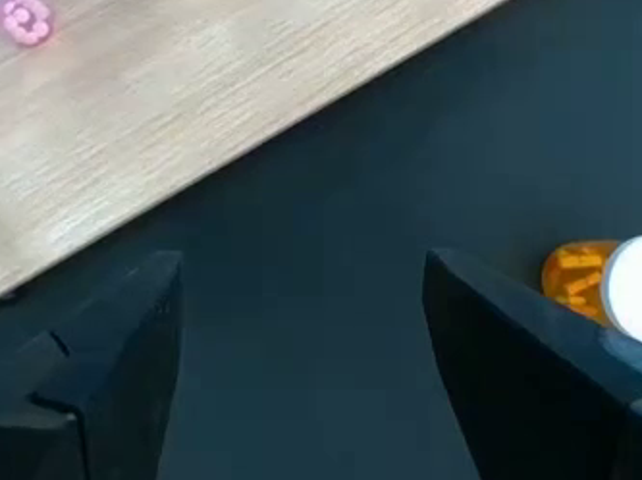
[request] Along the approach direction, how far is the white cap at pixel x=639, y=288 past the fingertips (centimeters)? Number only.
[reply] 12.4
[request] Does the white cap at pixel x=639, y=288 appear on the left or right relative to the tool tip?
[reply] right
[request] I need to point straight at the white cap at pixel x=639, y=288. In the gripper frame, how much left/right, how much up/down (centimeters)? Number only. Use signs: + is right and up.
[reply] (14.3, -7.2)
